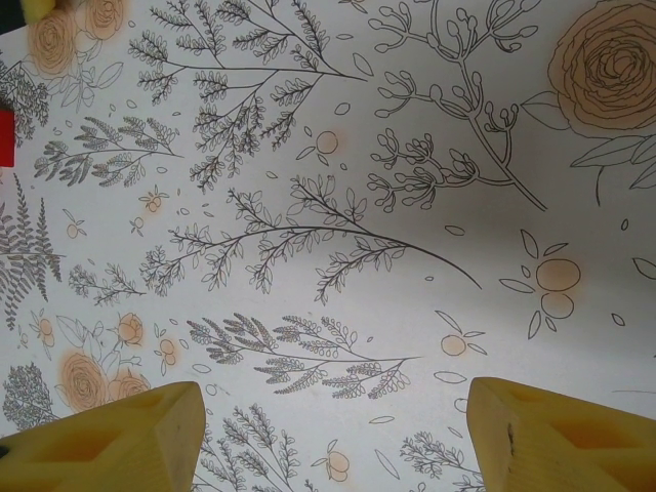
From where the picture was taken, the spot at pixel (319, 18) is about 15 cm away.
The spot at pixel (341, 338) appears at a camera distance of 16 cm.
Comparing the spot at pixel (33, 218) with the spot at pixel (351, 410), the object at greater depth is the spot at pixel (33, 218).
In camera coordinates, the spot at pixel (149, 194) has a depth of 20 cm.
